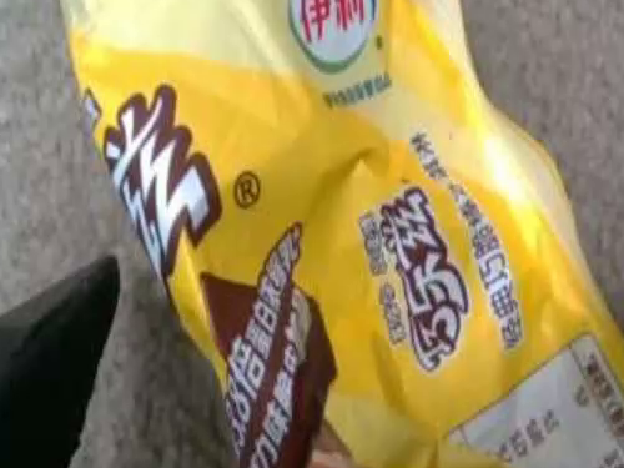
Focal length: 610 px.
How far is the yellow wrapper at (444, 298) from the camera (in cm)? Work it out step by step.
Actual size ≈ 6.8 cm
Opposite edges: (226, 409), (575, 232)
Size in the image = sqrt((575 - 226)^2 + (409 - 232)^2) = 391 px
Depth = focal length * actual size / size in the image = 610 * 6.8 / 391 = 10.6 cm
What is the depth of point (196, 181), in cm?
9.0
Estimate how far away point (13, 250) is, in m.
0.129
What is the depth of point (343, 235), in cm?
10.1
